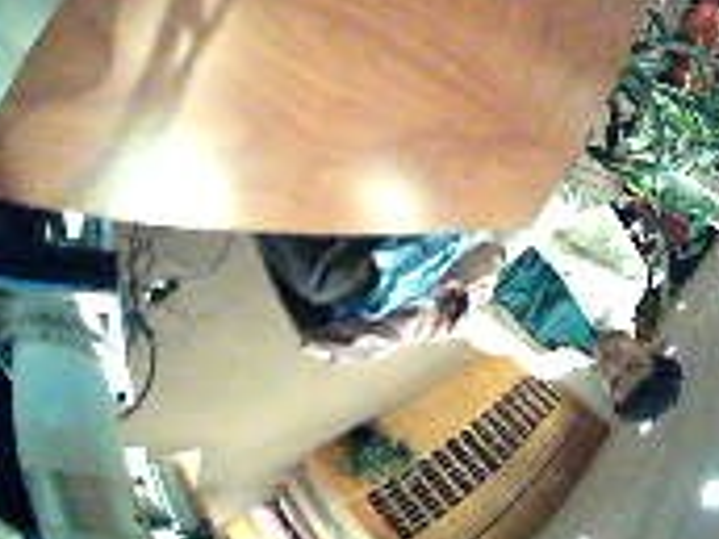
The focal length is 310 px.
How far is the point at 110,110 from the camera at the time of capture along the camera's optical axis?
9.3 centimetres

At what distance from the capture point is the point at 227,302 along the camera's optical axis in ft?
4.547

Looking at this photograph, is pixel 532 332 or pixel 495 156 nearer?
pixel 495 156

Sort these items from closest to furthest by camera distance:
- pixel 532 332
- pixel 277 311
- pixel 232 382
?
pixel 532 332, pixel 277 311, pixel 232 382

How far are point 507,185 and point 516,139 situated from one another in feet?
0.193

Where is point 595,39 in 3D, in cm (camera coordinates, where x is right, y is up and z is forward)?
(24.0, 21.1, 19.9)

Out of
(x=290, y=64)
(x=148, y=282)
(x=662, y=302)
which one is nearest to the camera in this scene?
(x=290, y=64)

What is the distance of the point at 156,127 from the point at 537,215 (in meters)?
0.447

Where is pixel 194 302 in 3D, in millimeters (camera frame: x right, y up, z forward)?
(-677, -172, 1283)

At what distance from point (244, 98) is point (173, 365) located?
176.7 centimetres

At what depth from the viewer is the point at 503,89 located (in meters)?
0.186

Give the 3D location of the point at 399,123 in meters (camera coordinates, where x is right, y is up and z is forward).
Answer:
(0.022, 0.082, 0.164)

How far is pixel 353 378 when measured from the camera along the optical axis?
286.1cm

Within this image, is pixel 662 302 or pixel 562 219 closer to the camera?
pixel 562 219

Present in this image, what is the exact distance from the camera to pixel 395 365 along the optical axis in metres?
3.236

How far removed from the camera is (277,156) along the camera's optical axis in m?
0.144

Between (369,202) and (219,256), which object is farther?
(219,256)

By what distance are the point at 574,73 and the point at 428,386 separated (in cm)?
516.7

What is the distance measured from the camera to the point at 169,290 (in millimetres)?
786

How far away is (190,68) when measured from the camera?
9.6cm

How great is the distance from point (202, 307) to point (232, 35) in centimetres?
139.9

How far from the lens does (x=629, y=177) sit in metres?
0.684

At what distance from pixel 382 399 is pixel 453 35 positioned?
4.198 m
